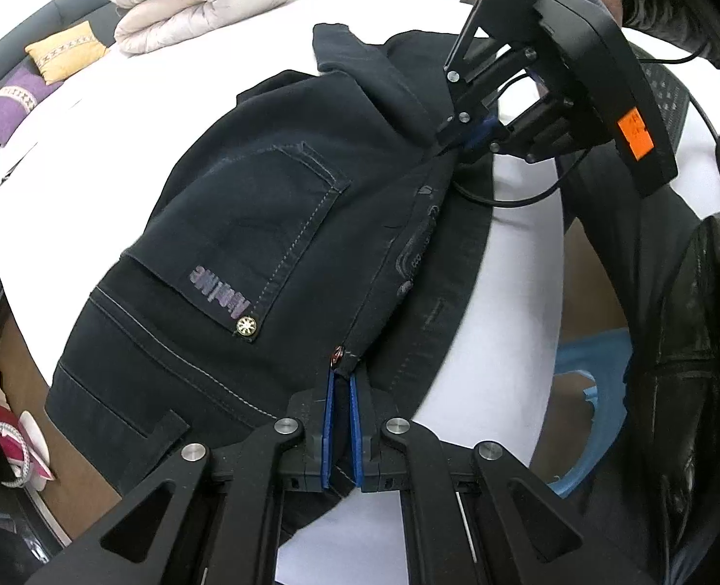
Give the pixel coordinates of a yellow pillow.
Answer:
(64, 50)

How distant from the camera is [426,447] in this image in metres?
0.07

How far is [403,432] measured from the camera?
0.08 metres

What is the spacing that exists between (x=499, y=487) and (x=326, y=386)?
6.8 centimetres

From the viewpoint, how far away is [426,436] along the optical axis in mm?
79

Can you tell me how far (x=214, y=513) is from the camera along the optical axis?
5.8cm

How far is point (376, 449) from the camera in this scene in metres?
0.08

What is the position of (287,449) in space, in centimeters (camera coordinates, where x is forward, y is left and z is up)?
(7.7, 2.0, -4.5)

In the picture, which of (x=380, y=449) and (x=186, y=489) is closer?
(x=186, y=489)

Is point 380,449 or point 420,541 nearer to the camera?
point 420,541

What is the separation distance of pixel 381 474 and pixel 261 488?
0.03 m

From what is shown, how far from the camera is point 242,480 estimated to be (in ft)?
0.19

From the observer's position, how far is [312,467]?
71 millimetres

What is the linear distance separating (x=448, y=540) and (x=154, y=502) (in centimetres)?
6.8

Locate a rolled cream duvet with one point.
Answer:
(193,9)

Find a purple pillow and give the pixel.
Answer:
(7, 108)

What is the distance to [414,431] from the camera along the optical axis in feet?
0.27

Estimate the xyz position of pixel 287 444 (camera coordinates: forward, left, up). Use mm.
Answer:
(76, 20, -43)

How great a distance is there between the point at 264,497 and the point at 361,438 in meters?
0.04
